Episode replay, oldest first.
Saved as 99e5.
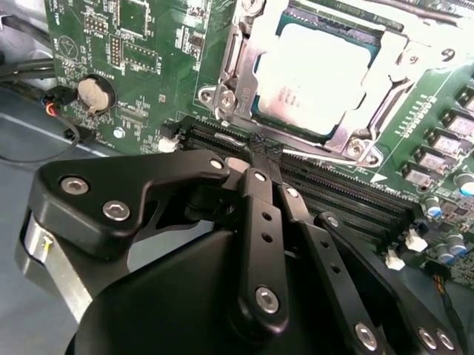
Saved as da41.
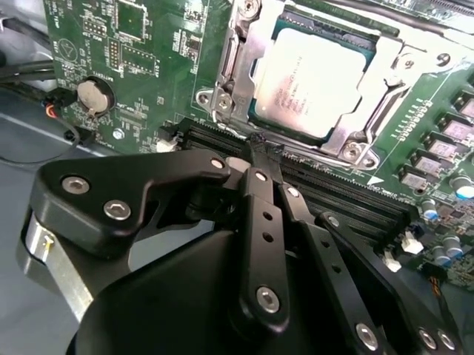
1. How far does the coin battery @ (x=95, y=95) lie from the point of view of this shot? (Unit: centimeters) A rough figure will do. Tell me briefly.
Looks like 17 cm.
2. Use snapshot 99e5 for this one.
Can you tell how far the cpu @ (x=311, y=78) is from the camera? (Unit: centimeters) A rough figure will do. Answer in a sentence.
I'd say 13 cm.
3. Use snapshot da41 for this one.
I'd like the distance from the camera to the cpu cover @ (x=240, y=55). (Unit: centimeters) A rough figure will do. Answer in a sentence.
It's 13 cm away.
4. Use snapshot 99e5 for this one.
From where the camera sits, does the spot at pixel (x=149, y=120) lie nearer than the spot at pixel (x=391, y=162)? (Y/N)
N.
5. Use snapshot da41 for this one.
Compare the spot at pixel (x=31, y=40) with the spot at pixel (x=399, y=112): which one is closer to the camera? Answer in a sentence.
The spot at pixel (x=399, y=112) is closer to the camera.
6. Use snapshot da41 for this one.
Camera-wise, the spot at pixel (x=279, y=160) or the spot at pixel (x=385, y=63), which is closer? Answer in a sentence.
The spot at pixel (x=385, y=63) is nearer the lens.
